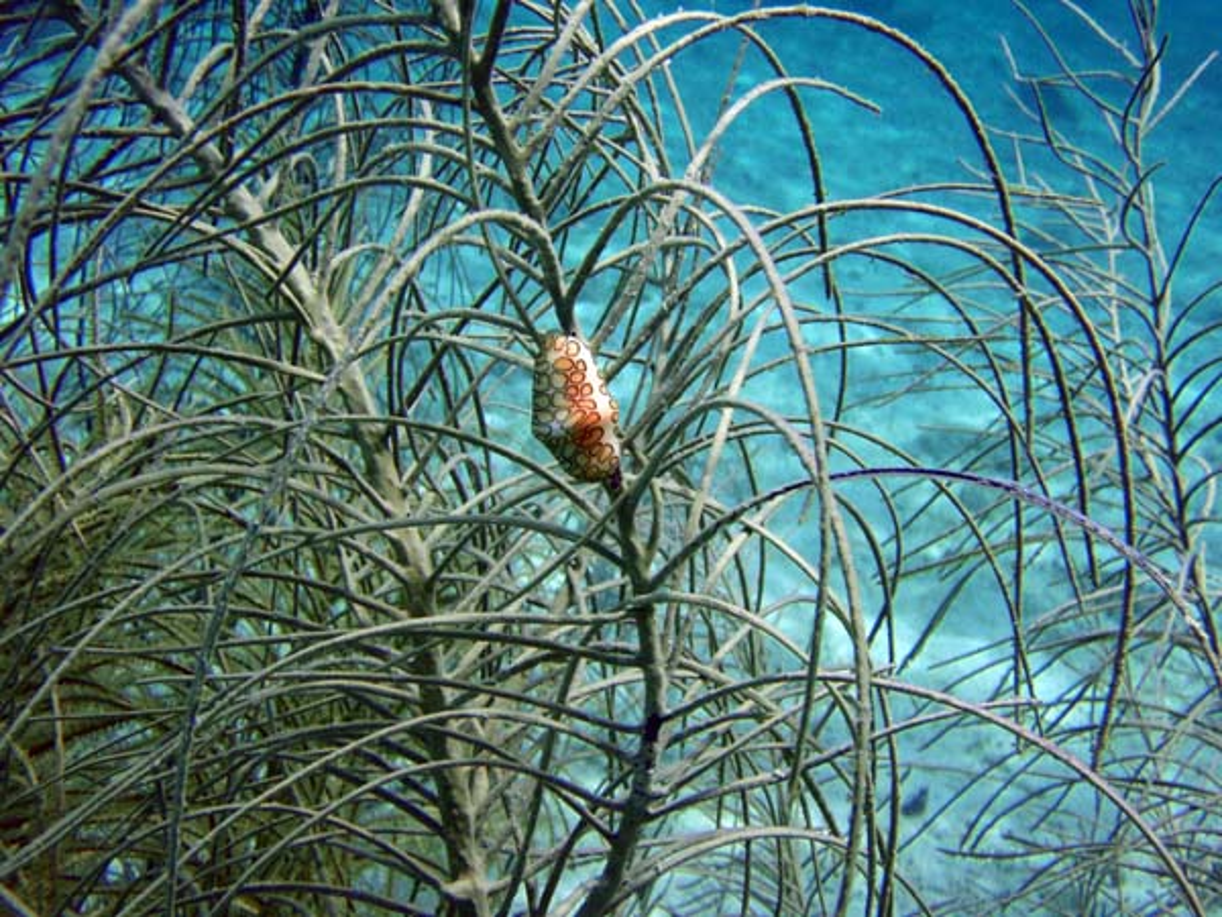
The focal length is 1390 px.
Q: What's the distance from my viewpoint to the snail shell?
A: 248 millimetres.
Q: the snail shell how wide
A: 15 millimetres.
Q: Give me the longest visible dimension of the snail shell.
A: 27 millimetres.
